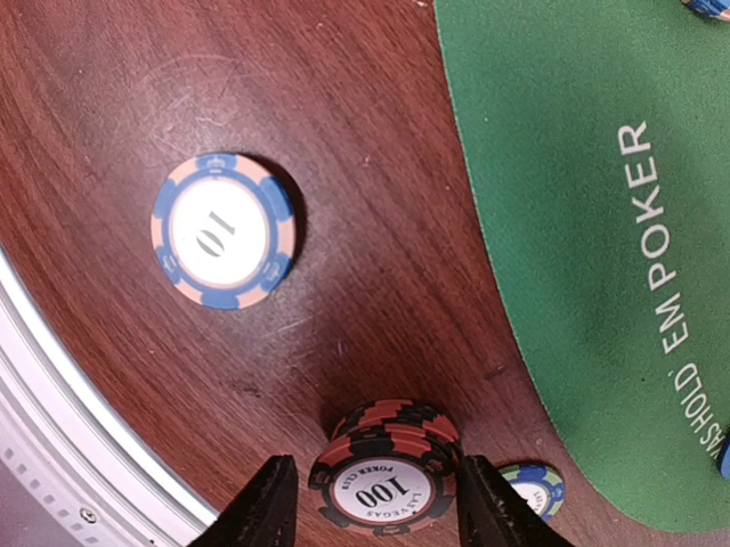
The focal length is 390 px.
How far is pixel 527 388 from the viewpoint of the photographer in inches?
4.05

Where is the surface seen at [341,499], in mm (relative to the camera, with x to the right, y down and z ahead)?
(-8, 60, 89)

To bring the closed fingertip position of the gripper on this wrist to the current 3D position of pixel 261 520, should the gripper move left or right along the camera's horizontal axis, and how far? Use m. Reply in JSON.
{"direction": "left", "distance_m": 0.023}

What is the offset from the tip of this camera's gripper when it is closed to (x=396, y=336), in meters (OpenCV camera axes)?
(0.005, -0.037, 0.008)

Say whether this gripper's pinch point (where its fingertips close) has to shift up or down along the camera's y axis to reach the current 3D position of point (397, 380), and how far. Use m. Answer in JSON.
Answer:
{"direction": "up", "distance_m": 0.024}

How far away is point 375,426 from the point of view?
0.09 meters

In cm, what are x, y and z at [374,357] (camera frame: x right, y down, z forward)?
(0.1, 2.3, 10.3)

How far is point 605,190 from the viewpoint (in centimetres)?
8.5

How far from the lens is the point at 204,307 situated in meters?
0.10

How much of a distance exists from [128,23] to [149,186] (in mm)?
51

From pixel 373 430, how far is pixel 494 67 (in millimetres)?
92

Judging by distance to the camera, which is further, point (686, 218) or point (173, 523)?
point (173, 523)

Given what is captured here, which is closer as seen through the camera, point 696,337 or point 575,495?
point 696,337

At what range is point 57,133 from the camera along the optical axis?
0.295 ft

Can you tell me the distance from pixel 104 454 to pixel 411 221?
151 mm

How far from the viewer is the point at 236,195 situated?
0.284 feet

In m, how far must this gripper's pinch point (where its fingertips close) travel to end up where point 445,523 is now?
0.05

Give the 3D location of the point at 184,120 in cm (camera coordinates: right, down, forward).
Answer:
(-4.9, -3.9, 8.8)

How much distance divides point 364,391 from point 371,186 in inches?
2.20

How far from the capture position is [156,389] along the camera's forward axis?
0.11 meters

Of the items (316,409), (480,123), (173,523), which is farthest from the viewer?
(173,523)

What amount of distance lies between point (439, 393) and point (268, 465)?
0.05 meters

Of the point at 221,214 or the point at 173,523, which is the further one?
the point at 173,523

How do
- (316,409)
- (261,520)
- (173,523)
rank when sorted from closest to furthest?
(261,520) < (316,409) < (173,523)

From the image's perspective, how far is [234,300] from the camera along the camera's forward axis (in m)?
0.09

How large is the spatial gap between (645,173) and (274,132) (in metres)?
0.10

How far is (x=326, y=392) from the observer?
0.11 m
